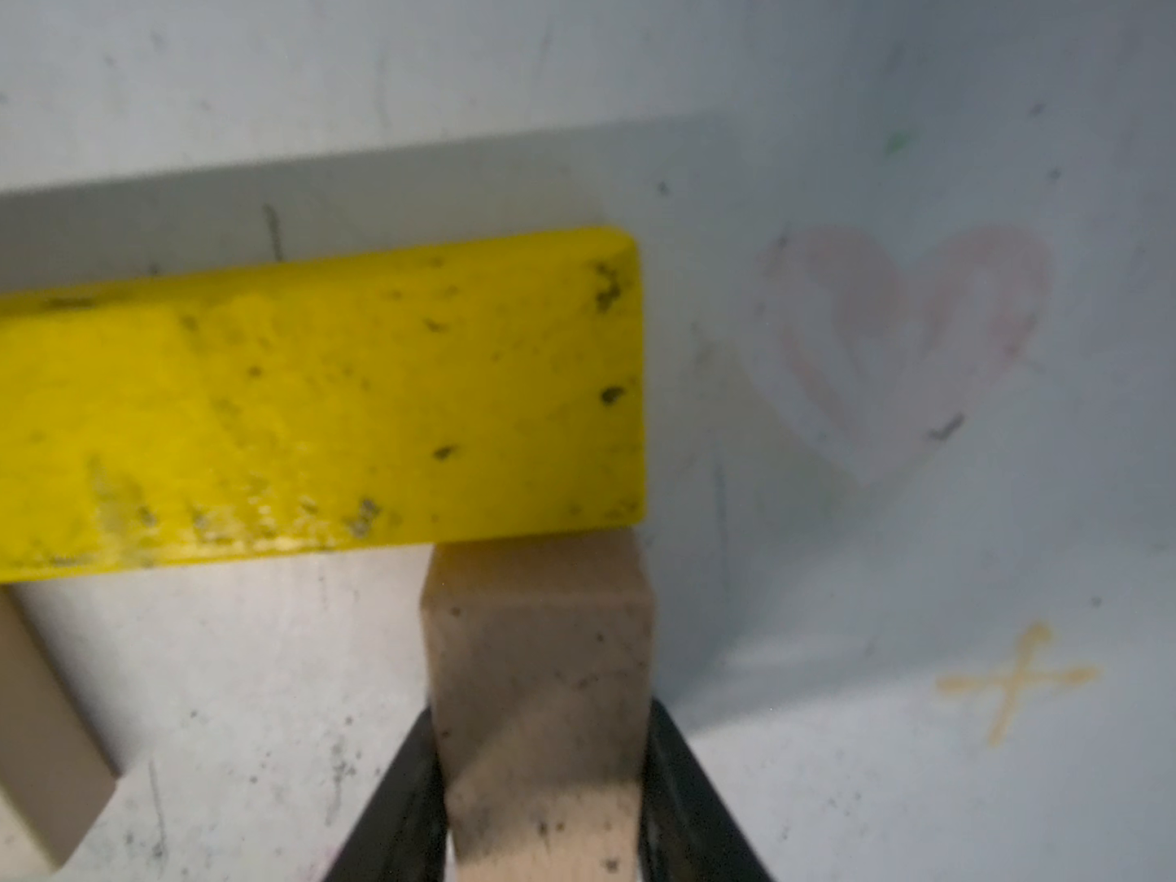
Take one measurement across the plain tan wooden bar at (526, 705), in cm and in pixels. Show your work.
Real span ≈ 2.9 cm
Edges: (429, 705), (651, 705)
Apparent span = 651 − 429 = 222 px
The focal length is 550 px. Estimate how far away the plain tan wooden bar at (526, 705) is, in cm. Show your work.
Depth = focal length × real span ÷ apparent span = 550 × 2.9 ÷ 222 = 7.2 cm
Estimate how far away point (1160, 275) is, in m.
0.066
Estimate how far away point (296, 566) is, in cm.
8.2
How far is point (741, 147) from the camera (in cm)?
6.0
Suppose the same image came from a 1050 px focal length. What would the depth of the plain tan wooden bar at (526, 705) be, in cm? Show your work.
Depth = focal length × real span ÷ apparent span = 1050 × 2.9 ÷ 222 = 13.7 cm
